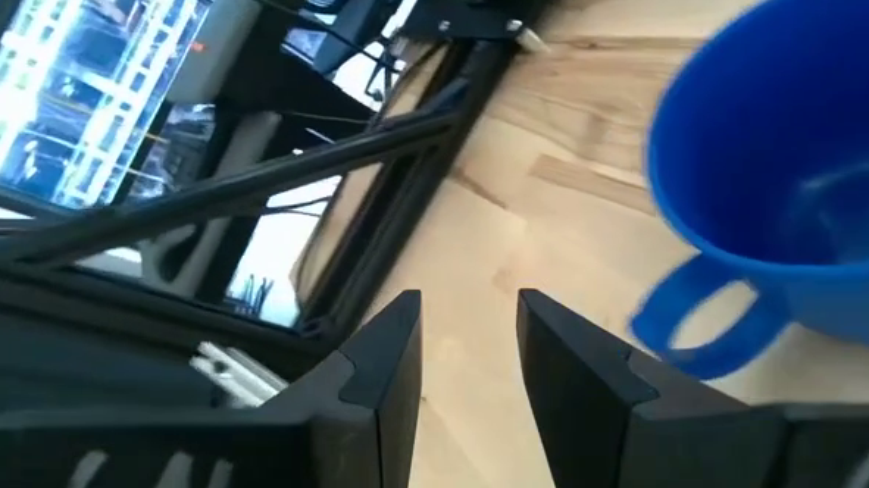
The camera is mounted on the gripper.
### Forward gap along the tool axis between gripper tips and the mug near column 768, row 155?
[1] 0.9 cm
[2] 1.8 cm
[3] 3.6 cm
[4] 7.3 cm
4

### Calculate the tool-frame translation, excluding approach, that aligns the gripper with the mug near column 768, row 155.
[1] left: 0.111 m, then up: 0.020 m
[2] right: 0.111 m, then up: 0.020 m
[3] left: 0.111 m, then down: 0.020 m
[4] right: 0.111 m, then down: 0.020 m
2

